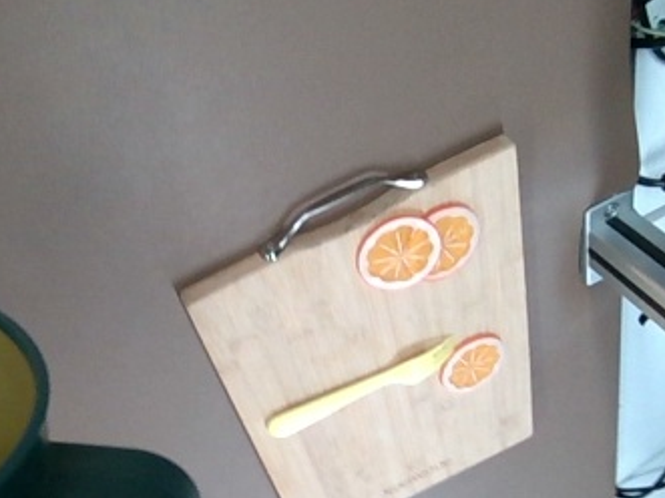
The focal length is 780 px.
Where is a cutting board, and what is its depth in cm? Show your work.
Position in the image: (292, 328)
Edge pixels: (240, 417), (522, 282)
Apparent span = √((522 − 240)² + (417 − 282)²) = 313 px
Physical span ≈ 23.7 cm
Depth = focal length × physical span / apparent span = 780 × 23.7 / 313 = 59.1 cm
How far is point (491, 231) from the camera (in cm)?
54.3
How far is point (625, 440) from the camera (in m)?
0.832
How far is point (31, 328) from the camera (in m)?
0.490
